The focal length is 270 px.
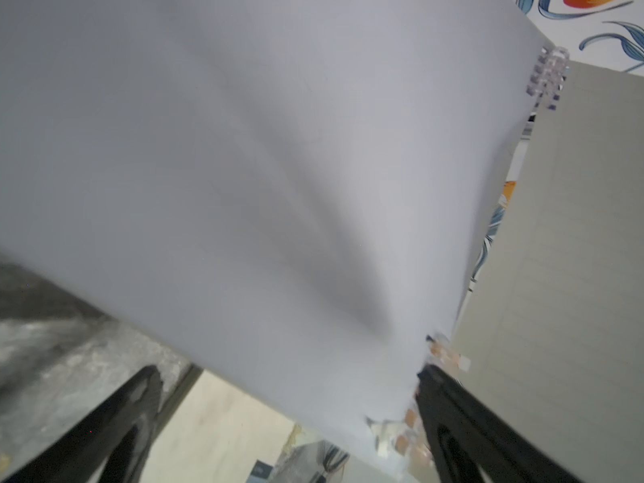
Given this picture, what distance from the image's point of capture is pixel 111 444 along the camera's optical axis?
2.65 inches

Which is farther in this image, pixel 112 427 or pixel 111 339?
pixel 111 339

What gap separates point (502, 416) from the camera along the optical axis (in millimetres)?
200

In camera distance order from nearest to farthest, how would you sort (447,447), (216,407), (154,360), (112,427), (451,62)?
(112,427) → (447,447) → (154,360) → (451,62) → (216,407)

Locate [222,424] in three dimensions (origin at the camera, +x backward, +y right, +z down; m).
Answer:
(-0.176, -0.066, 0.112)

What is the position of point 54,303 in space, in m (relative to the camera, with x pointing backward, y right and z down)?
(-0.076, -0.084, 0.018)

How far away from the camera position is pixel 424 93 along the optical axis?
0.127m

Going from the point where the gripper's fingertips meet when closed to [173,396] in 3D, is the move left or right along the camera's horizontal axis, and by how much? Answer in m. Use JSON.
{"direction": "left", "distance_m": 0.065}

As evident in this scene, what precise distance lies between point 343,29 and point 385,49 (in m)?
0.022

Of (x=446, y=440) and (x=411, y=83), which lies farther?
(x=411, y=83)

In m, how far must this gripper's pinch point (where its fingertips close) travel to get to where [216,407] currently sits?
0.103

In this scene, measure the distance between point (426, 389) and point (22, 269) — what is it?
129mm

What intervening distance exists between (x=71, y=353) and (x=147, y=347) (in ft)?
0.095

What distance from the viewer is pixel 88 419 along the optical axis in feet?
0.213

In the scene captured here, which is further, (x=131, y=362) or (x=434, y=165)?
(x=434, y=165)

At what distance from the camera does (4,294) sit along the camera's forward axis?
6.5 centimetres

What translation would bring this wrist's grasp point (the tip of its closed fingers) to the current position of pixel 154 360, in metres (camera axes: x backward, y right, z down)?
(-0.019, -0.065, 0.004)

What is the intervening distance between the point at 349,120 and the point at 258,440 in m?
0.246

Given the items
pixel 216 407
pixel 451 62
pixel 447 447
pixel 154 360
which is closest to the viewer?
pixel 447 447

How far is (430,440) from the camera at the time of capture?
9.6 cm

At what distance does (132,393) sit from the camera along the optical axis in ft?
0.250

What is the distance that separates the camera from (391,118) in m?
0.115

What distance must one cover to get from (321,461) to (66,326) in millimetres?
515

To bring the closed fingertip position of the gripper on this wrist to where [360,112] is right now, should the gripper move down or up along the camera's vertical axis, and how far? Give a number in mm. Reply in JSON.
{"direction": "up", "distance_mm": 93}

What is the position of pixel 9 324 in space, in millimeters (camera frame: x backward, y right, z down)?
(-68, -89, 22)

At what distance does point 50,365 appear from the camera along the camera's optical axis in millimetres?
80

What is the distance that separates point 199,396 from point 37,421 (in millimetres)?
77
